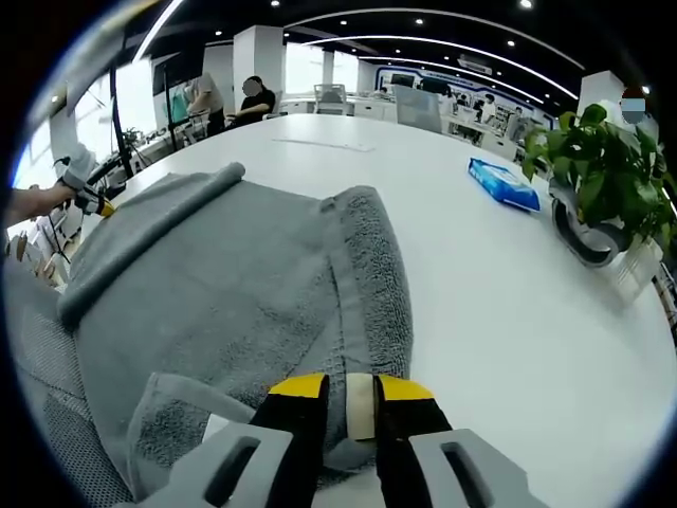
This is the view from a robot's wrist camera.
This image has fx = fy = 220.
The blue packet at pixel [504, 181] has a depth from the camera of 31 centimetres.
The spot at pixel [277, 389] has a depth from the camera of 8 centimetres.
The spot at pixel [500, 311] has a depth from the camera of 16 centimetres.
